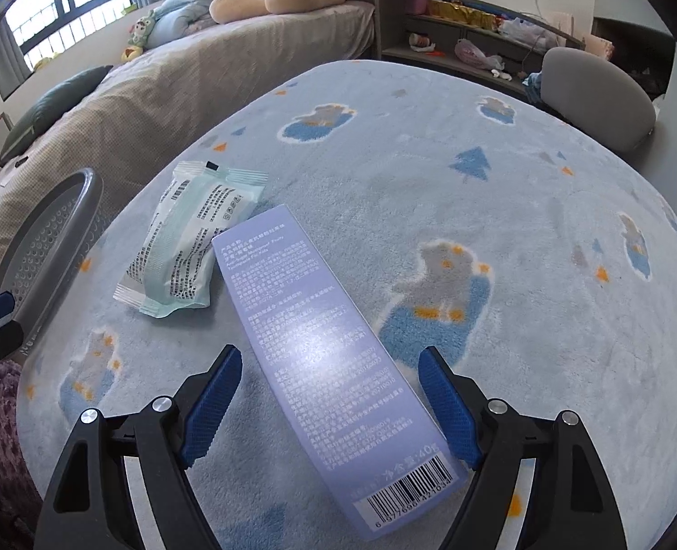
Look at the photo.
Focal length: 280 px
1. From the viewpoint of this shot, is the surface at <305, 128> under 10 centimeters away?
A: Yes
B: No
B: No
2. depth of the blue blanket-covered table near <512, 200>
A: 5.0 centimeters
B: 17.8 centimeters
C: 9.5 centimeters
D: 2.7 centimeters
B: 17.8 centimeters
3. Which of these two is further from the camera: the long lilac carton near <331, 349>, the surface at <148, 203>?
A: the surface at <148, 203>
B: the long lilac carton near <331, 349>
A: the surface at <148, 203>
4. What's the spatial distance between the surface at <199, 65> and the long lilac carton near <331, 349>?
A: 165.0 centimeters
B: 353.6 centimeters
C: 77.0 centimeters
C: 77.0 centimeters
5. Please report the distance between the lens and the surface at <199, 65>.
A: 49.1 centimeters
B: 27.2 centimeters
A: 49.1 centimeters
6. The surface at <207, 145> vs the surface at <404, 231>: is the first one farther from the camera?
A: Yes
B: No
A: Yes
